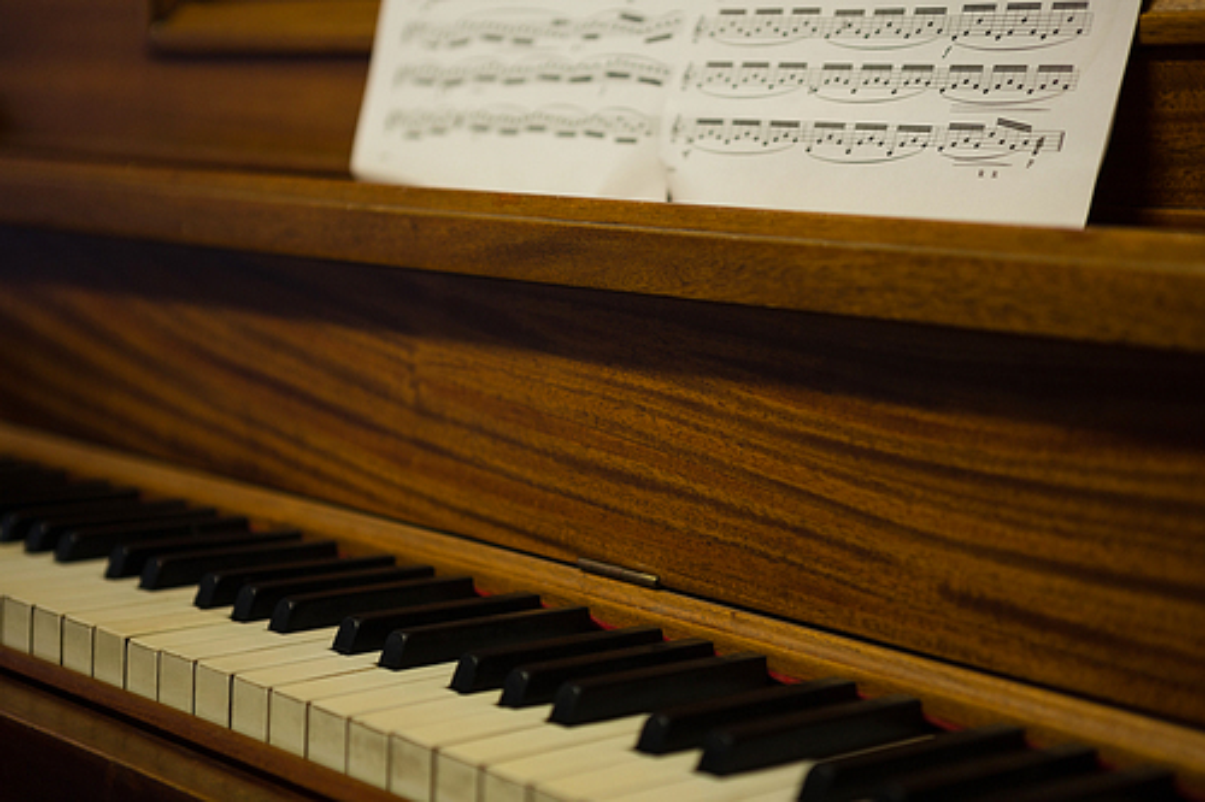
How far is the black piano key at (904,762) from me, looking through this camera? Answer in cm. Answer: 74 cm
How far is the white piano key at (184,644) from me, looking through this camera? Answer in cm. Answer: 87 cm
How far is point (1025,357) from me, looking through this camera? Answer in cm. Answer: 79 cm
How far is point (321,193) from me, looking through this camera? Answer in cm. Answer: 102 cm
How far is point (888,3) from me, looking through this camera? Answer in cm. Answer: 92 cm
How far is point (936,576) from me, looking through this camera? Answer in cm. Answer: 82 cm
